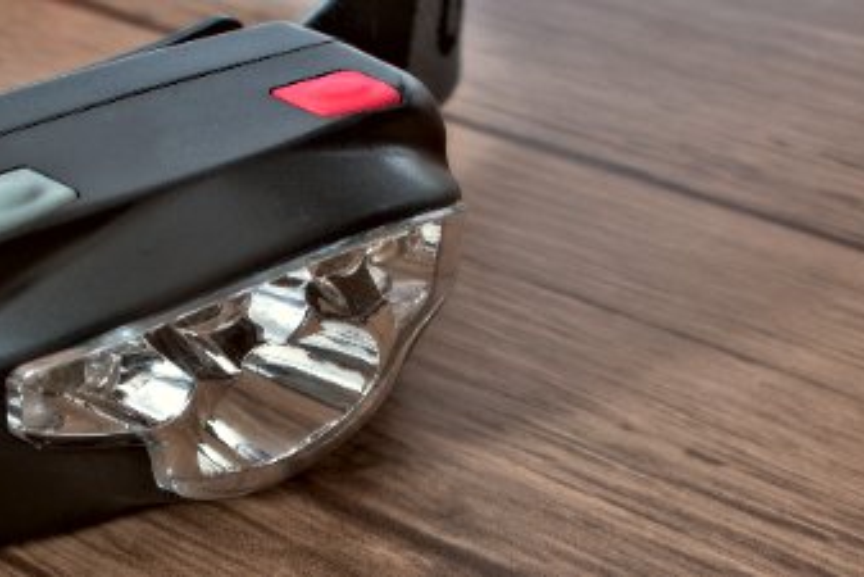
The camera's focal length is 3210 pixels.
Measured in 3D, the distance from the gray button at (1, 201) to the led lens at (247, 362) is 3.1 cm.
